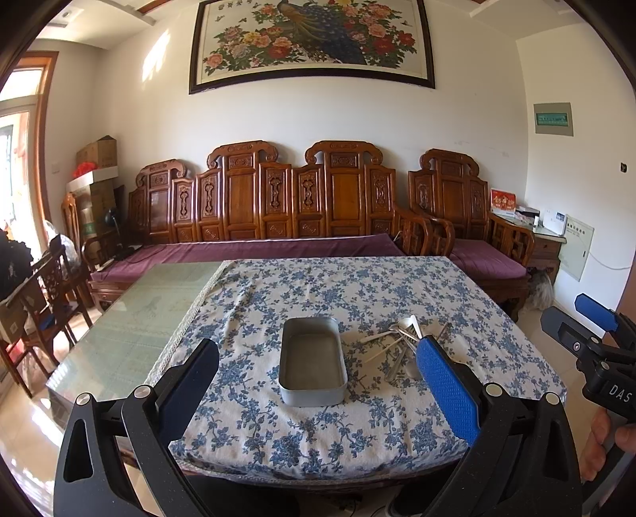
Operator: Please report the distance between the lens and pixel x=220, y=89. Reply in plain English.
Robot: In this image, the depth of pixel x=220, y=89 is roughly 1.31 m.
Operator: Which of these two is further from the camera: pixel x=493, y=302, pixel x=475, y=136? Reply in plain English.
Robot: Depth comparison of pixel x=493, y=302 and pixel x=475, y=136: the farther is pixel x=475, y=136.
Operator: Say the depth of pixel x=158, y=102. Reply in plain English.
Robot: Judging by eye, pixel x=158, y=102 is 1.29 m from the camera.
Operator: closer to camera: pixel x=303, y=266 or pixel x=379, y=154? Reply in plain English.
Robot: Of pixel x=303, y=266 and pixel x=379, y=154, the one in front from the camera's view is pixel x=303, y=266.
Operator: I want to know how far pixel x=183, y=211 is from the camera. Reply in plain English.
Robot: The camera sees pixel x=183, y=211 at a depth of 1.59 m.
